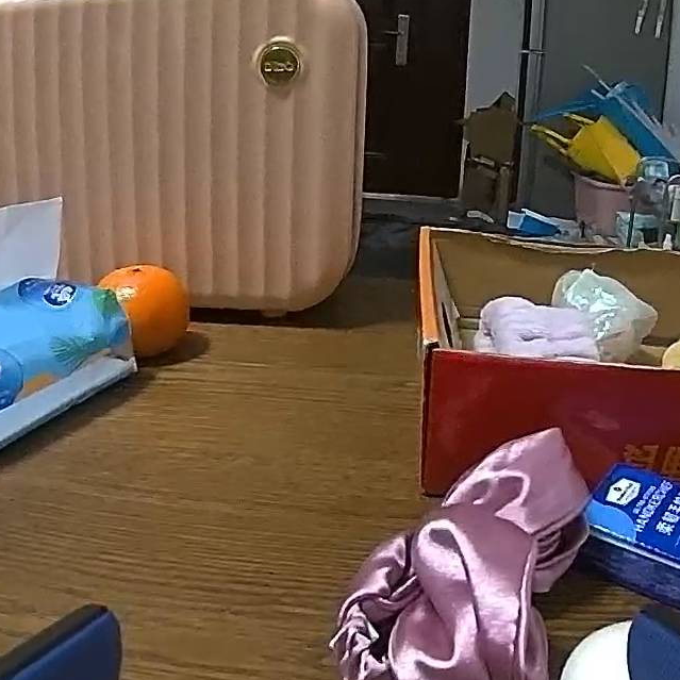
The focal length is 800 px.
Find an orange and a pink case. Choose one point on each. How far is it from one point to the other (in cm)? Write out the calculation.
Orange: pixel (153, 299), depth ≈ 46.5 cm
Pink case: pixel (117, 93), depth ≈ 47.1 cm
Difference across the image ≈ 14.5 cm
Depth difference = 47.1 - 46.5 = 0.6 cm
Total distance = √(difference across the image² + depth difference²) = √(14.5² + 0.6²) = 14.5 cm
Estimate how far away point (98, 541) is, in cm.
31.1
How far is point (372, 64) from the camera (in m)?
4.43
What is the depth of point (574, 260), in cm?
52.4
